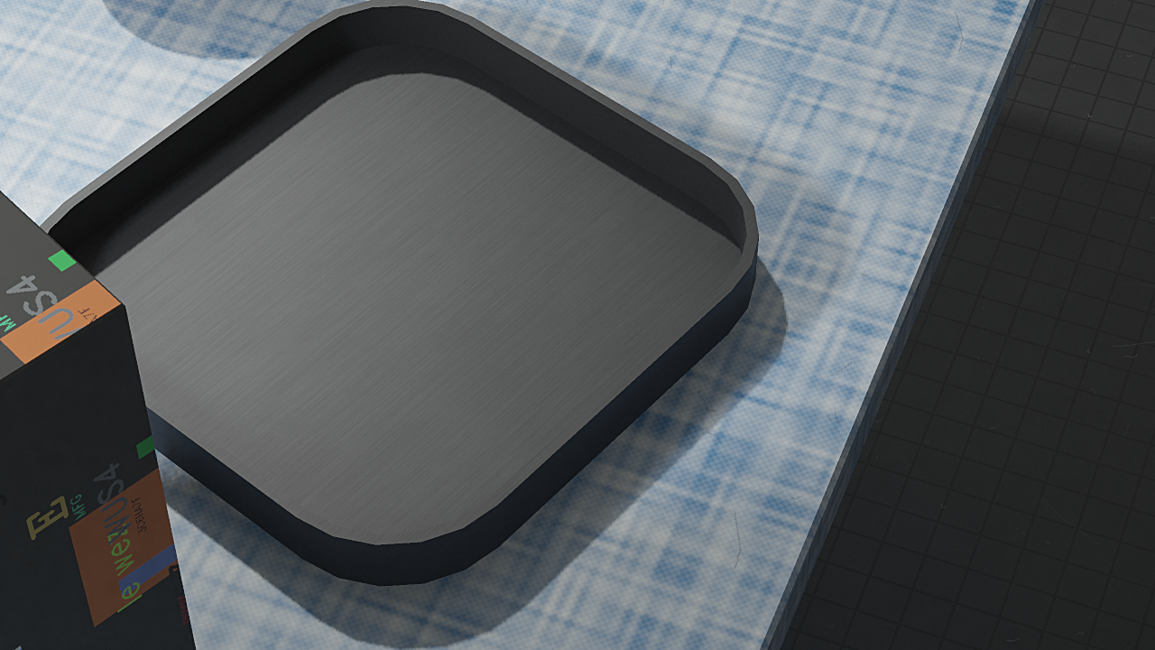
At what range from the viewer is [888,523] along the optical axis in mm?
1607

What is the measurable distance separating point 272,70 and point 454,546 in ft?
0.786

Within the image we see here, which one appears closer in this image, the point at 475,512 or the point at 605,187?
the point at 475,512

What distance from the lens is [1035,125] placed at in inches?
72.60

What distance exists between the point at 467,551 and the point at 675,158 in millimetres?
192

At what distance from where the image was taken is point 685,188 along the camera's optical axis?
95.6 cm

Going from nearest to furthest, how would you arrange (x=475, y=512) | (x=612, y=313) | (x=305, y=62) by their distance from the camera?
(x=475, y=512) → (x=612, y=313) → (x=305, y=62)

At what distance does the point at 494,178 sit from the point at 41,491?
32.5 cm

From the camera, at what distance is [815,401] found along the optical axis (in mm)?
895

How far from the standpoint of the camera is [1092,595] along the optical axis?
157.0cm

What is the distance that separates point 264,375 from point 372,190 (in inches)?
3.85

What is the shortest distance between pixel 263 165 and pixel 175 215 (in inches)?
1.62

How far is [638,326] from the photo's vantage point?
0.914 m

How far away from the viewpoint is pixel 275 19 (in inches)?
40.41

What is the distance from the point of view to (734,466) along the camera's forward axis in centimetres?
87.6

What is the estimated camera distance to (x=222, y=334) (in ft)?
2.989

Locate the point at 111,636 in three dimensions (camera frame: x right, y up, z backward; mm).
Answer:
(-138, -92, -740)

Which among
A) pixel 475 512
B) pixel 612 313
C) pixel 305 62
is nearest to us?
pixel 475 512

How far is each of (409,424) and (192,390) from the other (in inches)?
3.14

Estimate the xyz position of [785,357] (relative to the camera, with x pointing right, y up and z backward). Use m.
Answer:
(0.076, -0.012, -0.908)

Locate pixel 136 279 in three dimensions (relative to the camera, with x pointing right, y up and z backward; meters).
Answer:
(-0.164, 0.017, -0.928)

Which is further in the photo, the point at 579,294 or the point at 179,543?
the point at 579,294

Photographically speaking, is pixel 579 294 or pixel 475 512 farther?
pixel 579 294
